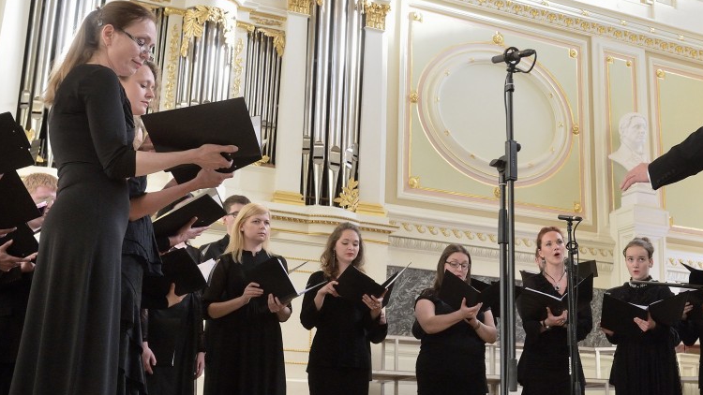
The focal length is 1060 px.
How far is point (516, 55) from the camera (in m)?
3.096
